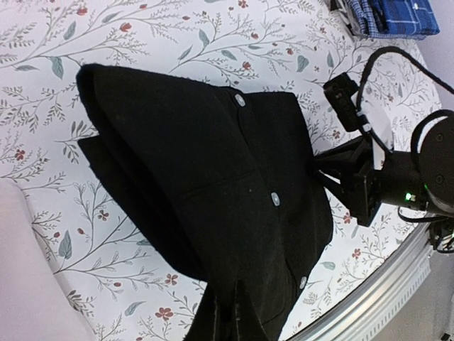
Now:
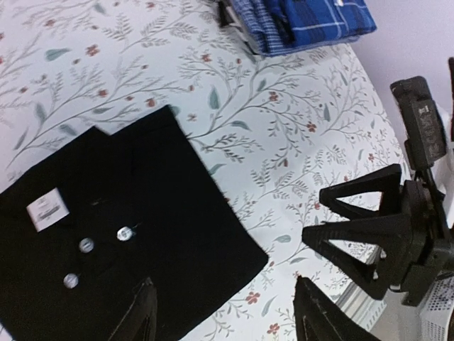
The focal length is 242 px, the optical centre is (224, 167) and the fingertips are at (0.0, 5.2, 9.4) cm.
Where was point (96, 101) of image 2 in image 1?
[250, 40]
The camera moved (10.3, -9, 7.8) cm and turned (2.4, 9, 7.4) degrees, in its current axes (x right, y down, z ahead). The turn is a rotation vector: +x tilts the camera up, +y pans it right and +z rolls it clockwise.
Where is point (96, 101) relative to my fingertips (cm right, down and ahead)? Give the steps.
Match in image 1: (250, 40)
Lens distortion: too large to triangulate
Estimated depth ≈ 22.8 cm
Right of the camera ≈ -13.7 cm
Down from the camera ≈ -7.0 cm
From the fingertips = (right, down, depth) − fingertips = (-13.7, -7.0, 22.8) − (0.0, 5.2, 9.4) = (-13.7, -12.2, 13.4) cm
Would closing now pinch that exact spot? no
